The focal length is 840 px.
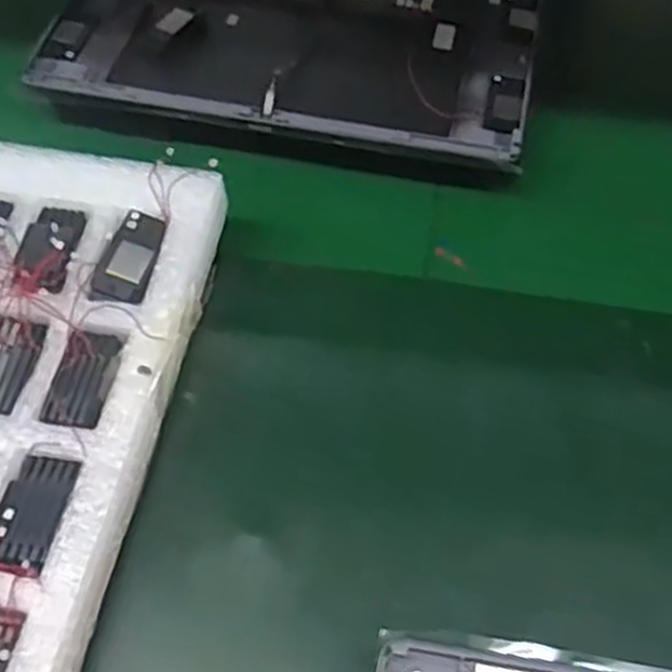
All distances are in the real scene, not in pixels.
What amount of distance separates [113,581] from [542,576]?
163 millimetres

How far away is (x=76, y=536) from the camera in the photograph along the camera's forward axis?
0.962 feet

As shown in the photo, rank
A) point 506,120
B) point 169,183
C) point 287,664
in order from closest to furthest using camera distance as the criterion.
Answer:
point 287,664 < point 169,183 < point 506,120

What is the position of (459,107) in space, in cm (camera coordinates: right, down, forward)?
(6.2, -11.4, 41.3)

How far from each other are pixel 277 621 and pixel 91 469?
3.42 inches

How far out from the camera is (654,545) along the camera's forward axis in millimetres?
328

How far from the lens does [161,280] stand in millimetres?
345

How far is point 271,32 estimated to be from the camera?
452 mm

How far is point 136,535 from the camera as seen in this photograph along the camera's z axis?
327 millimetres

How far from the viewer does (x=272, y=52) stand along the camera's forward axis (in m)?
0.44

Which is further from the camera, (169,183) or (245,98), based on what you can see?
(245,98)

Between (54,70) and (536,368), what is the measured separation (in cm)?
28.2

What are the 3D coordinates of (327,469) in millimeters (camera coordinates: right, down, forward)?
(-3, 54, 341)

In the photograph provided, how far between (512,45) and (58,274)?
260mm

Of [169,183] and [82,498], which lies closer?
[82,498]

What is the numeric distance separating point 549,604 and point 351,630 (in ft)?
0.26

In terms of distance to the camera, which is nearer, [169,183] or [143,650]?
[143,650]

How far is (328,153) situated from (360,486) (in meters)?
0.17

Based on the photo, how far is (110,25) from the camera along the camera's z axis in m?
0.45

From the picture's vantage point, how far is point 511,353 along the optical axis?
367mm

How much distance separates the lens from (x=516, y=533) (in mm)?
331

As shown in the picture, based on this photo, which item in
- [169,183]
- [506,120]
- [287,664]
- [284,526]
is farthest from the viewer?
[506,120]

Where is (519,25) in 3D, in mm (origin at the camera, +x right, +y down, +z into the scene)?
(99, -168, 447)
